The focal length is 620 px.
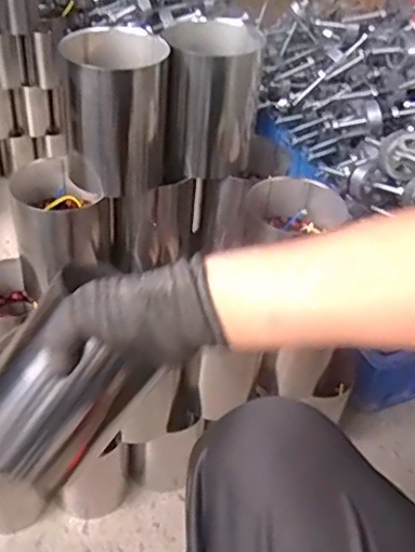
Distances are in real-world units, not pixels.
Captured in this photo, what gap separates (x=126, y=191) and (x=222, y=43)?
0.725 ft

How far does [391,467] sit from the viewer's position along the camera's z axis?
41.23 inches

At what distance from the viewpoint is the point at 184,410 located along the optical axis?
35.90 inches

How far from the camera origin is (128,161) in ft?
2.45

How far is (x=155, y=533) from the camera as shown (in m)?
0.92

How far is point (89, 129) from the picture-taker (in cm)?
70.1

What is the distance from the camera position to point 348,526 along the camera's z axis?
43.9cm

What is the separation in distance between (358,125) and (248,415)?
99.5cm

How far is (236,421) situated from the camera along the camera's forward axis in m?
0.48

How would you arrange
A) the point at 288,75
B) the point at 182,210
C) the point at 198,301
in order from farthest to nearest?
the point at 288,75 → the point at 182,210 → the point at 198,301

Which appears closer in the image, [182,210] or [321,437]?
[321,437]

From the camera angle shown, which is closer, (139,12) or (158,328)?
(158,328)

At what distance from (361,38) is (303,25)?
27.8 centimetres

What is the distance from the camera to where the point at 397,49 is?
1294mm

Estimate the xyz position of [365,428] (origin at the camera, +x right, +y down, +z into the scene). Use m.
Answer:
(0.272, 0.262, 1.095)

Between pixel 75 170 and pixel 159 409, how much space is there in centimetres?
34.9

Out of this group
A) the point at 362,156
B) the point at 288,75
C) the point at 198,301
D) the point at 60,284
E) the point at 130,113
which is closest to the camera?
the point at 198,301

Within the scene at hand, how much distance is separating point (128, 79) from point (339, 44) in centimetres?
92.6

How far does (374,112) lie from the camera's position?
128.9cm

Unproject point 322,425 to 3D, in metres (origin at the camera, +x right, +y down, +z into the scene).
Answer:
(0.090, 0.118, 0.499)

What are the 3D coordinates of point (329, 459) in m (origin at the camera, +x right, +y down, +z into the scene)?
(0.091, 0.136, 0.472)

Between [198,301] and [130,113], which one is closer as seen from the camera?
[198,301]

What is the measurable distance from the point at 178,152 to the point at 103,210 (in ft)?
0.39
